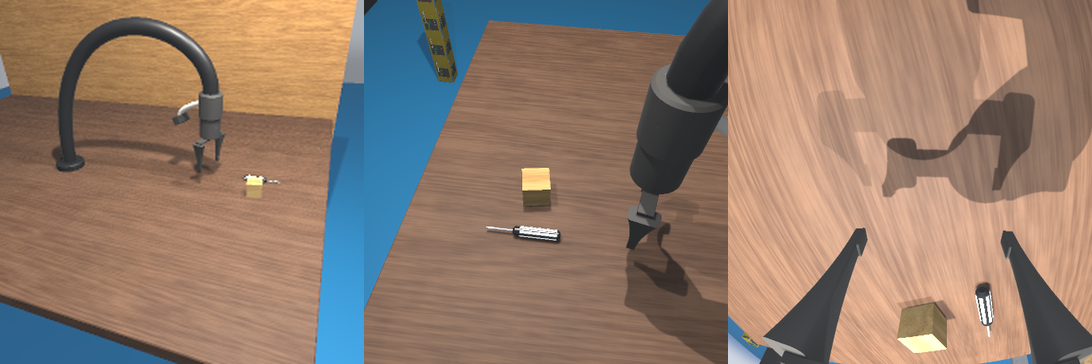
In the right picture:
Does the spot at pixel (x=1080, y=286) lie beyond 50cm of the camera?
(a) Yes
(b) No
b

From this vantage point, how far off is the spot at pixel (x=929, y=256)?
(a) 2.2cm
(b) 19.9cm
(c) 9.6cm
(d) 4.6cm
b

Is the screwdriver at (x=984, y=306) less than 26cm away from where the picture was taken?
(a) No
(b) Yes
b

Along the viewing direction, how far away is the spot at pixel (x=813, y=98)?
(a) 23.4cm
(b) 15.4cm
b

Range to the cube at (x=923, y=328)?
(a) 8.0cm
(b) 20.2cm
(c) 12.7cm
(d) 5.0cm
b

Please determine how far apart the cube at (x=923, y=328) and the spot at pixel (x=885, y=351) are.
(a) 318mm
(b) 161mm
b

